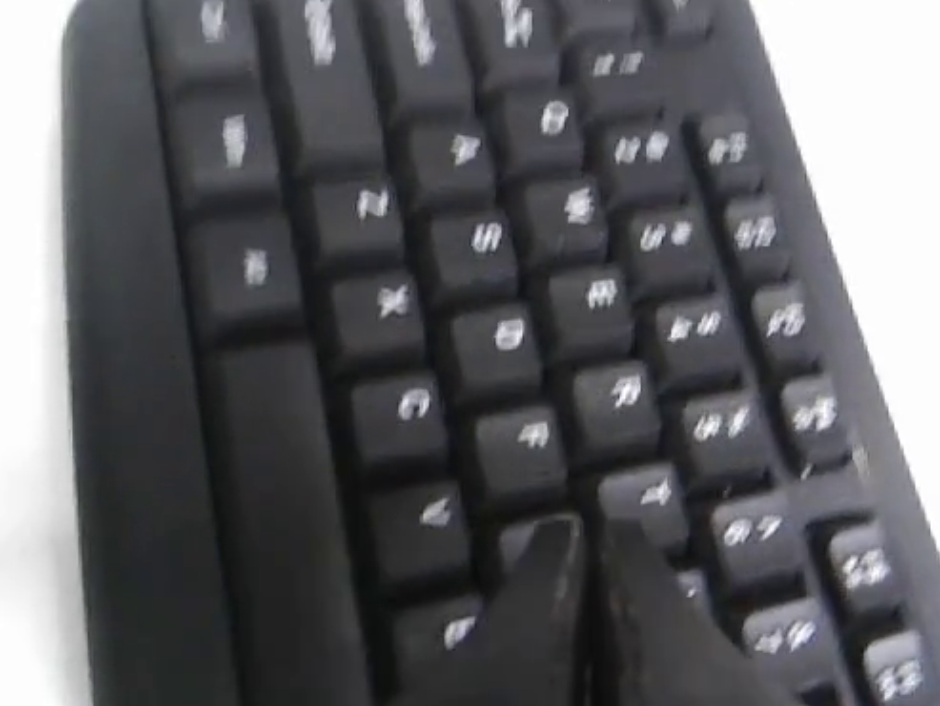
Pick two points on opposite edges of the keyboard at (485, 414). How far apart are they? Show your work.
Actual span ≈ 14.5 cm
Edge pixels: (76, 425), (884, 404)
Span in the image = sqrt((884 - 76)^2 + (425 - 404)^2) = 808 px
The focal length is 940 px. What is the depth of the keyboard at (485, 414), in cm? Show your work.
Distance = focal length * actual span / span in the image = 940 * 14.5 / 808 = 16.9 cm
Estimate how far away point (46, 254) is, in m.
0.170
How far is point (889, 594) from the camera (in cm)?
17.0
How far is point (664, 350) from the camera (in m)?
0.174
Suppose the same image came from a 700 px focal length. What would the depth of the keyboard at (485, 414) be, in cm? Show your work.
Distance = focal length * actual span / span in the image = 700 * 14.5 / 808 = 12.6 cm
